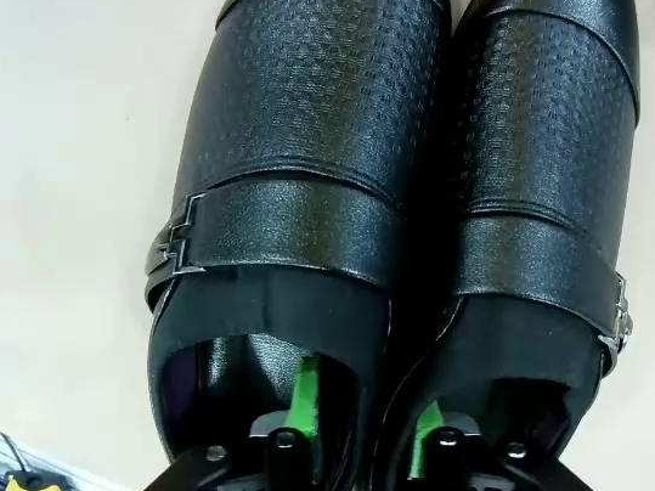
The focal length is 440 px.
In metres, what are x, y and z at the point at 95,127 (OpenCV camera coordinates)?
(-0.109, -0.056, 0.183)

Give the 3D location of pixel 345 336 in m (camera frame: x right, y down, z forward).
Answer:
(0.004, 0.020, 0.098)

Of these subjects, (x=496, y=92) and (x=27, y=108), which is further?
(x=27, y=108)

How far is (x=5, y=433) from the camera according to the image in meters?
0.247

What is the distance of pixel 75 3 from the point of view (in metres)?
0.167

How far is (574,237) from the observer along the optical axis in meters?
0.100

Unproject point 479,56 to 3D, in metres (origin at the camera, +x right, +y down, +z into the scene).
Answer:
(0.047, -0.060, 0.124)

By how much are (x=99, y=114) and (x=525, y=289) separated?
0.189 metres

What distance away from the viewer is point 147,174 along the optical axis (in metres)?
0.188

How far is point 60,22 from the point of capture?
16.9 cm

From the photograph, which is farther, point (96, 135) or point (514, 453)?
point (96, 135)

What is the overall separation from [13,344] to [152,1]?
21.2 centimetres

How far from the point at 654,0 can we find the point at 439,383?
20.6cm

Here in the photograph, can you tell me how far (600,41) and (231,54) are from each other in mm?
121

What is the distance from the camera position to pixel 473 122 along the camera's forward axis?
4.73 inches

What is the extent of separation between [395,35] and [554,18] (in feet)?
0.175

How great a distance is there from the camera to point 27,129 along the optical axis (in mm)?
185

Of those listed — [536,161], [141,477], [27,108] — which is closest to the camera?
[536,161]

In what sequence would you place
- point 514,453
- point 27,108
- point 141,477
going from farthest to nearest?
point 141,477
point 27,108
point 514,453

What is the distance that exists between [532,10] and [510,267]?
0.286 ft

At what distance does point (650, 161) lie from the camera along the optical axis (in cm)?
16.9

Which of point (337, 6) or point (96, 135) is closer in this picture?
point (337, 6)

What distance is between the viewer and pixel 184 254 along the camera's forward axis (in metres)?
0.109
